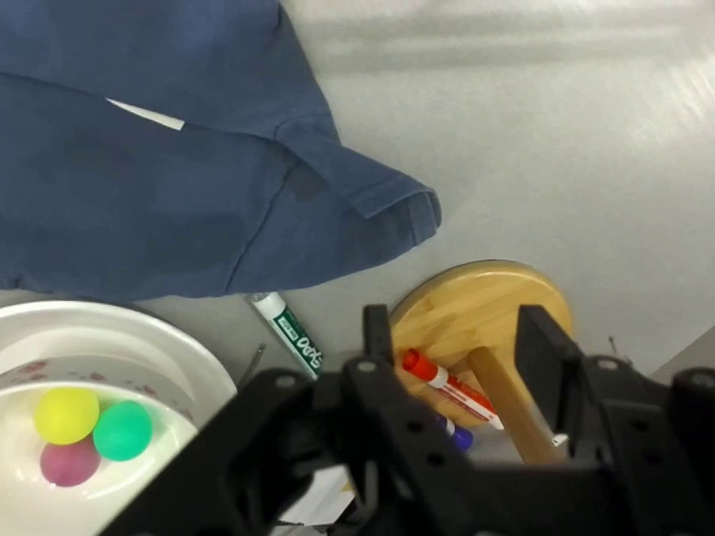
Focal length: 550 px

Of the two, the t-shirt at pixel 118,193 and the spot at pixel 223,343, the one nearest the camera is the t-shirt at pixel 118,193.
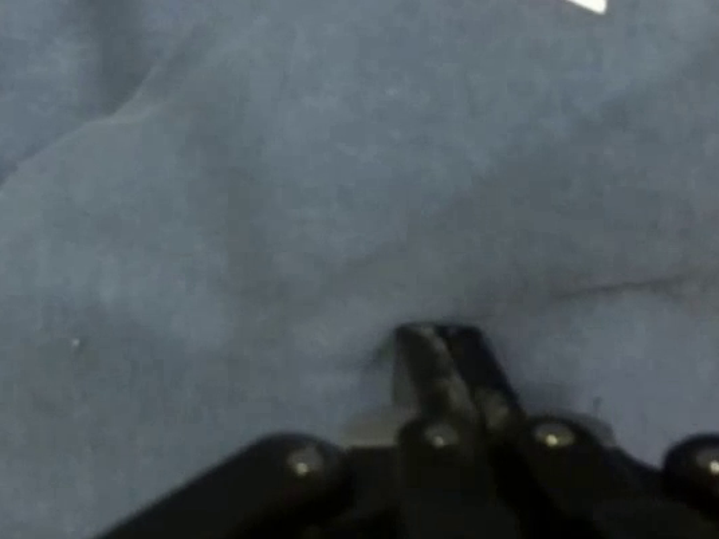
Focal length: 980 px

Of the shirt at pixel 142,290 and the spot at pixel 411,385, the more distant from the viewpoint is the shirt at pixel 142,290.
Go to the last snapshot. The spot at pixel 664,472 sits 13 centimeters from the camera.
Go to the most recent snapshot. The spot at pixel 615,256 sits 16 centimeters from the camera.
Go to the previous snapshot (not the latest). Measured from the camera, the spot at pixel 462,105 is 35 centimeters away.
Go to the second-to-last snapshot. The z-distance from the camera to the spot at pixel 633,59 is 36 centimeters.
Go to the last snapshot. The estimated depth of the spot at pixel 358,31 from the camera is 16 centimeters.
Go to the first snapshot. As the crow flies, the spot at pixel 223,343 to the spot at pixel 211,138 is 16 centimeters.
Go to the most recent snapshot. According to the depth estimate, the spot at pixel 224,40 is 17 centimeters from the camera.
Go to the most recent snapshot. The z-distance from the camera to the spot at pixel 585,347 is 17 centimeters.
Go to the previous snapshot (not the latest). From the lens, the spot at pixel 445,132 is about 36 centimeters away.
